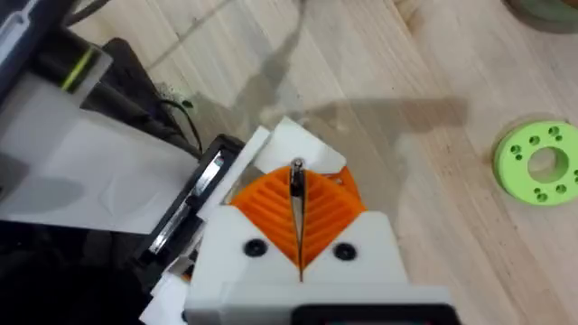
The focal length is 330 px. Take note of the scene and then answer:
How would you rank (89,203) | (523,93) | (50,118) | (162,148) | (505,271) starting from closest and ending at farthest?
(50,118)
(89,203)
(162,148)
(523,93)
(505,271)

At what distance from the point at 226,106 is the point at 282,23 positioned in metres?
0.118

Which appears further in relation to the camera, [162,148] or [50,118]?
[162,148]

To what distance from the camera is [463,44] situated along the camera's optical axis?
1.146ft

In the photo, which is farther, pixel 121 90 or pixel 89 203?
pixel 121 90

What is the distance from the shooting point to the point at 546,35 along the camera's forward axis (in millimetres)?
336

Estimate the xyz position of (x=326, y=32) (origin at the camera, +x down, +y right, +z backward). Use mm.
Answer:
(-141, 37, -370)

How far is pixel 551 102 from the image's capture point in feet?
1.129

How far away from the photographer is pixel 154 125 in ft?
0.758

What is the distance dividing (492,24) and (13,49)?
0.393m

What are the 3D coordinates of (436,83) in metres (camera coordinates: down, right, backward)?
(-0.081, 0.156, -0.359)

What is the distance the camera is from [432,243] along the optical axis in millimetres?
387

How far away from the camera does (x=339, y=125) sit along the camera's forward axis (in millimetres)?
384

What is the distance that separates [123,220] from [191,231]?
0.049m

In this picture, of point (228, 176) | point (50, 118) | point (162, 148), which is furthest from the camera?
point (228, 176)

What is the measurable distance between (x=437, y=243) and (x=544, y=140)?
0.506 feet

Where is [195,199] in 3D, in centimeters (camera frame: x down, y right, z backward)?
(2.6, -6.2, -21.1)

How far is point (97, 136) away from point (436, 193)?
34.4 cm

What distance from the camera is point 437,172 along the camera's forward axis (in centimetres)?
37.3

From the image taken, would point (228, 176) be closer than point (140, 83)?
Yes

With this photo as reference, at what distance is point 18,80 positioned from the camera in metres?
0.110

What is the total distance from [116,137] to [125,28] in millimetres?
321

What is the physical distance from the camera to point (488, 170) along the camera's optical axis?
0.364 m
